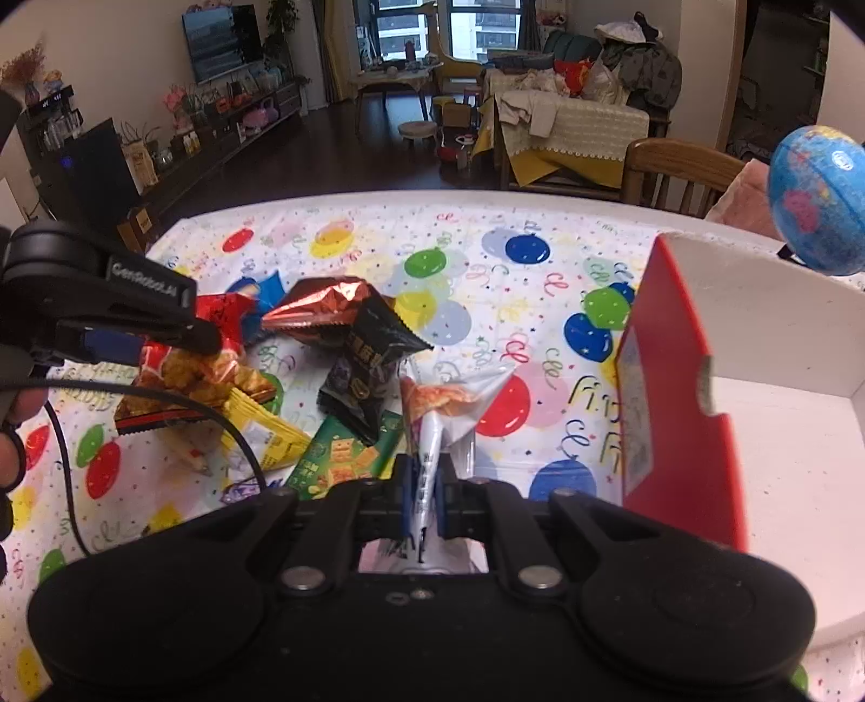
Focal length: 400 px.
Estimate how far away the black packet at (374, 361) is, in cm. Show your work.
True size ≈ 7.0 cm
Edge pixels: (340, 420), (400, 319)
Size in pixels = √((400 - 340)² + (420 - 319)²) = 117 px
Depth = focal length · true size / size in pixels = 400 · 7.0 / 117 = 23.9 cm
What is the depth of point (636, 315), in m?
0.220
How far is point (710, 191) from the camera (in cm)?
59.1
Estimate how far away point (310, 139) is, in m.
2.877
